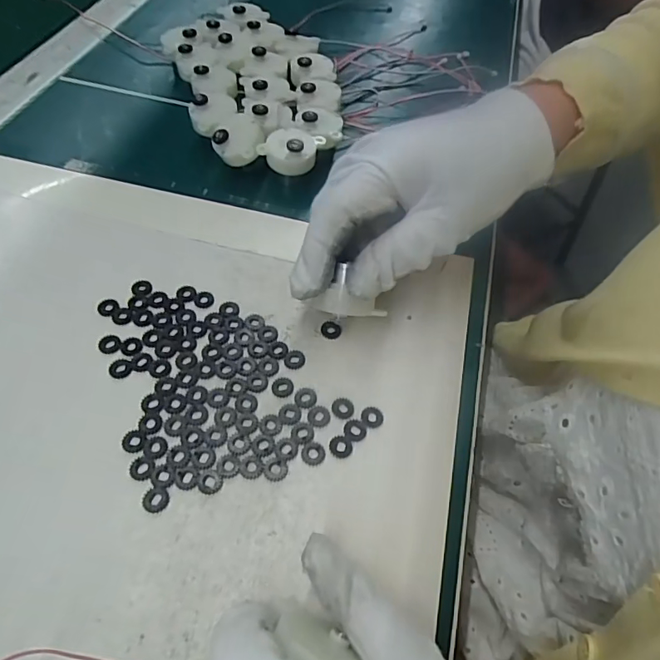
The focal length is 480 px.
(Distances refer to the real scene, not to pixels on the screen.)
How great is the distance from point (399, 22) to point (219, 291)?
0.35 metres

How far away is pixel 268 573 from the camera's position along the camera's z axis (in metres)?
0.19

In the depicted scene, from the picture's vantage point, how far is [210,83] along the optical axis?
341 mm

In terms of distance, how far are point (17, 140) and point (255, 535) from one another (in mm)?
309

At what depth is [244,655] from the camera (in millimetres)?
143

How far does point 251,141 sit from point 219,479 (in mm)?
206

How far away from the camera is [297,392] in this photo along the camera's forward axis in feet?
0.77

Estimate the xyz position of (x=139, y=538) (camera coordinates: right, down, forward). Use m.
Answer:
(-0.078, 0.085, 0.197)

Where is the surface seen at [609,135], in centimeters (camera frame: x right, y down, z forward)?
(16.1, -11.2, 27.9)

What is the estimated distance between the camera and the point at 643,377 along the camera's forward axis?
0.19 meters

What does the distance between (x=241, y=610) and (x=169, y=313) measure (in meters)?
0.15

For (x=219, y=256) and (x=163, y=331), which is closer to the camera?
(x=163, y=331)

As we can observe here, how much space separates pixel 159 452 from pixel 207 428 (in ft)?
0.07

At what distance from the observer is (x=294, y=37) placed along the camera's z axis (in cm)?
38.0

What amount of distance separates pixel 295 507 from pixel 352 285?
10.2 cm

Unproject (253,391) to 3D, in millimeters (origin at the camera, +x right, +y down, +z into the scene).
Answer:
(-37, 30, 236)

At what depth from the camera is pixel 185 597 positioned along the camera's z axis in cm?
18.6

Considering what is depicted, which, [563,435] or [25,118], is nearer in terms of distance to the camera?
[563,435]

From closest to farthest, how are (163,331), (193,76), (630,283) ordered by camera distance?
(630,283), (163,331), (193,76)

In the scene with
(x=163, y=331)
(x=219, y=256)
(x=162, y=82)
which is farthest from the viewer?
(x=162, y=82)

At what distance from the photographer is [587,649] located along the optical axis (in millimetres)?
216

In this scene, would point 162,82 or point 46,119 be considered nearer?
point 46,119

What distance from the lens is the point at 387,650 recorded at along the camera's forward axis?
15.7 cm
